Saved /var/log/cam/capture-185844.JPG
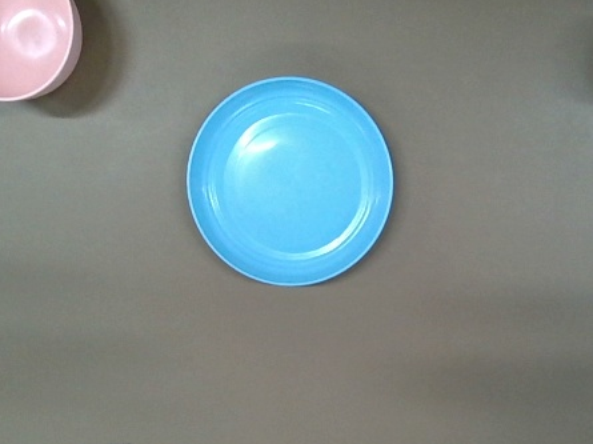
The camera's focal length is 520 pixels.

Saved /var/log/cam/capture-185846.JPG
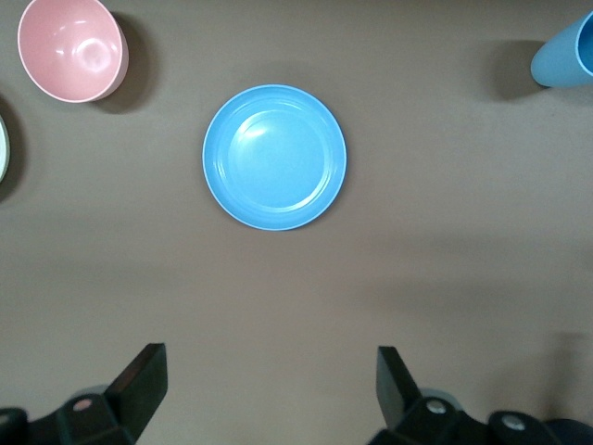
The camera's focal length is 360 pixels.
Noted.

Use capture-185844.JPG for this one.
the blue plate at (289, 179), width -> Approximately 7.9 inches.
